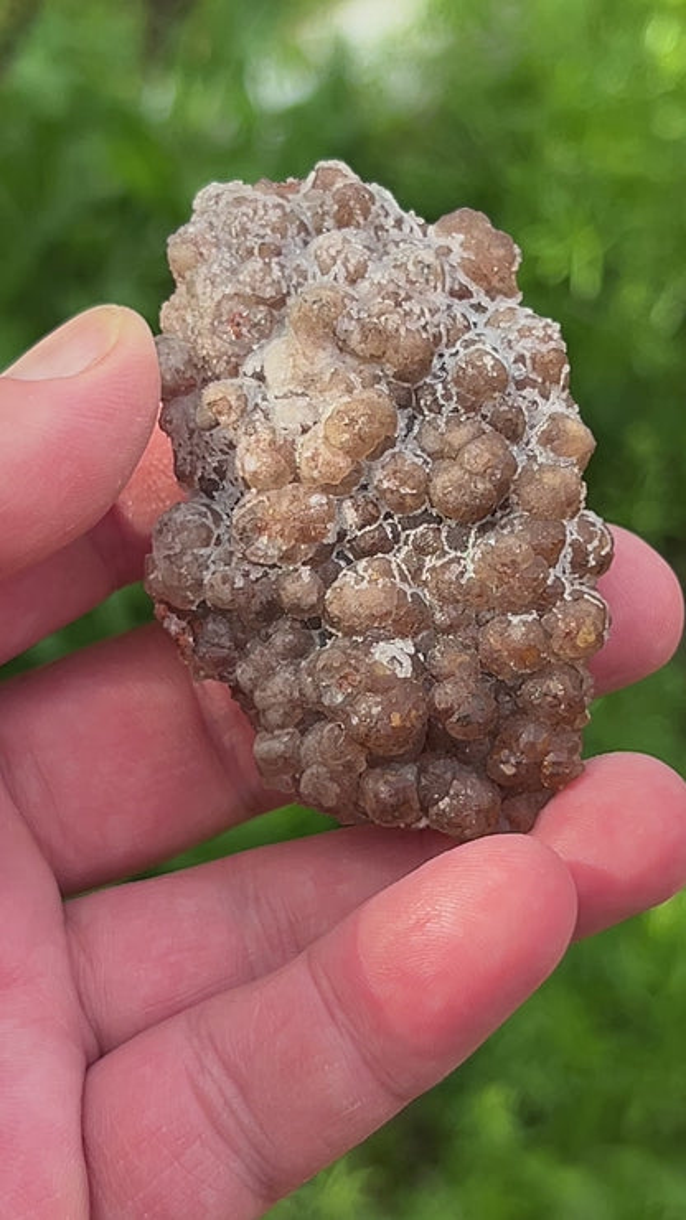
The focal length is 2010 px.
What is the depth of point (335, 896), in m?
0.244
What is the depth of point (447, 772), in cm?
23.3
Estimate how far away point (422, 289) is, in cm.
23.4
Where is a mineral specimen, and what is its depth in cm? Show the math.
Location: (380, 503)
Edges: (296, 182), (464, 835)
Size in the image = √((464 - 296)² + (835 - 182)²) = 674 px
Actual size ≈ 7.8 cm
Depth = focal length × actual size / size in the image = 2010 × 7.8 / 674 = 23.3 cm
